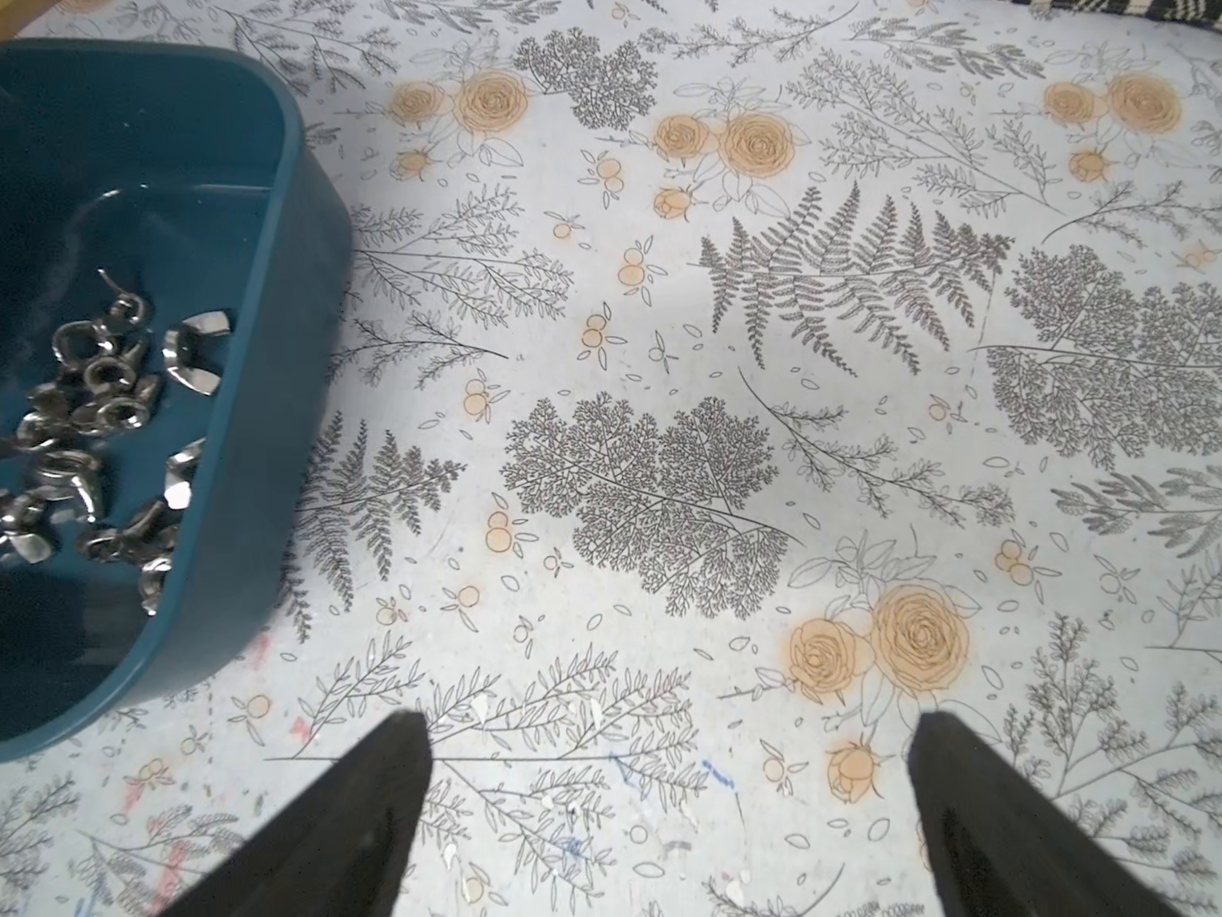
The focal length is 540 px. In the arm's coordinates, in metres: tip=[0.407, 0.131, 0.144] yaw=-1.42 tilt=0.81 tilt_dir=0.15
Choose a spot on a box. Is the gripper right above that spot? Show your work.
Box: pixel (273, 422)
Spot straight below the gripper: (672, 691)
Error right in the picture ≈ -0.152 m
Error up in the picture ≈ 0.088 m
Picture right, in the arm's axes = (cos(yaw), sin(yaw)) = (cos(-1.42), sin(-1.42)) = (0.150, -0.989)
Picture up, in the arm's axes = (-sin(yaw), cos(yaw)) = (0.989, 0.150)
Move = error right × picture right + error up × picture up = -0.152 × (0.150, -0.989) + 0.088 × (0.989, 0.150) = (0.064, 0.164) m
New position = tip + move = (0.407, 0.131) + (0.064, 0.164) = (0.471, 0.295) m
Distance to move = √(0.064² + 0.164²) = 0.176 m
Lined up (within 0.02 m)? 0.176 ≥ 0.02, so no
